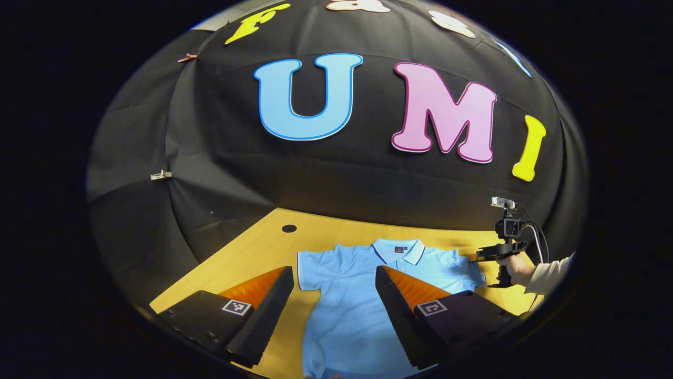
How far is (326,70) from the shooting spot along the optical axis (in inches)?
13.49

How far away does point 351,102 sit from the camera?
0.380 meters

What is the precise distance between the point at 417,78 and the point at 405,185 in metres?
0.359

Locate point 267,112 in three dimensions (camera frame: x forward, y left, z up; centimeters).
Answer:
(42.4, 21.6, 27.3)

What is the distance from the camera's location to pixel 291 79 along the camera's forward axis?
365mm

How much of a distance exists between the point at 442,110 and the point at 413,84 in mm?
110

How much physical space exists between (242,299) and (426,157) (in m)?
0.496

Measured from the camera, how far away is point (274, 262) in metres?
0.392

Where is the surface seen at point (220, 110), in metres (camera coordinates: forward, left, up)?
(0.442, 0.446, 0.350)

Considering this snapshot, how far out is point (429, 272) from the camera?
0.358 metres

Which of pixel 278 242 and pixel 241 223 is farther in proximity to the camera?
pixel 241 223

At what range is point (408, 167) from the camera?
17.66 inches

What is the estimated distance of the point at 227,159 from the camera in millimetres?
536

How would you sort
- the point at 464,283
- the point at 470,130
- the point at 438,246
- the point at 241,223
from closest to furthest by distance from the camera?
the point at 464,283 < the point at 470,130 < the point at 438,246 < the point at 241,223

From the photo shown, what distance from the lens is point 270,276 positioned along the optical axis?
0.120 meters

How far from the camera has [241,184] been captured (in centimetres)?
59.9

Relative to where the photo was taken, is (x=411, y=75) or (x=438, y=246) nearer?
(x=411, y=75)

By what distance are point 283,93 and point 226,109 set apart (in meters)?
0.254

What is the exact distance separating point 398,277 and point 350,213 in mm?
492

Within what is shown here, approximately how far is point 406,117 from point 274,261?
21.64 inches

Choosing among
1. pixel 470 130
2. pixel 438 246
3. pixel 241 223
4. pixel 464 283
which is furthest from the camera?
pixel 241 223

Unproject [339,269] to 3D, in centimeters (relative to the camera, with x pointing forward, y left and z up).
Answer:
(40.2, 0.2, -22.3)

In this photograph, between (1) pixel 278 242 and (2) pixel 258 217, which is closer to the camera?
(1) pixel 278 242
